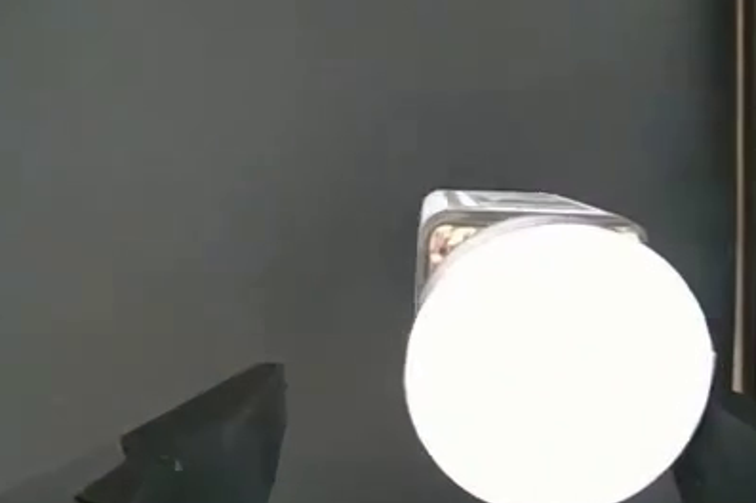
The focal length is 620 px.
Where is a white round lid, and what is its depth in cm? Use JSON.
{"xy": [557, 366], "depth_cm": 8.2}
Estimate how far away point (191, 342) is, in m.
0.201
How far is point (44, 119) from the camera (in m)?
0.184
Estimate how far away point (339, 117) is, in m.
0.188
